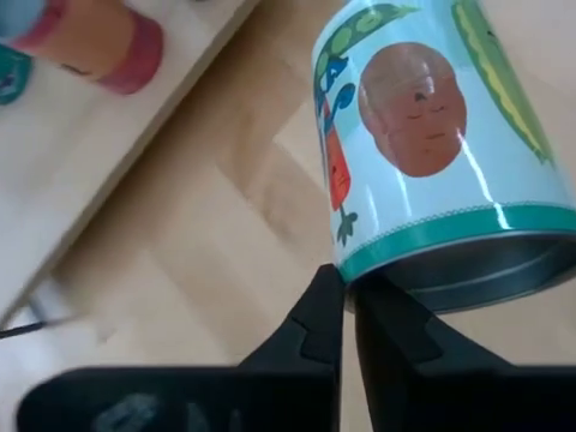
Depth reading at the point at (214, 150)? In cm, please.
31.0cm
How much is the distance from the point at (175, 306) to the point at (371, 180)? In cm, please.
25.8cm
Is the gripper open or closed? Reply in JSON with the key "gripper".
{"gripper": "closed"}
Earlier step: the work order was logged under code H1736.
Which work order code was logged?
The work order code was H1736.
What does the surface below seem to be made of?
It seems to be made of light-coloured wood.
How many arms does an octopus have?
An octopus has eight arms.
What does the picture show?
A black gripper is holding the rim of a tilted can decorated with cartoon vegetables, above a light wooden surface.
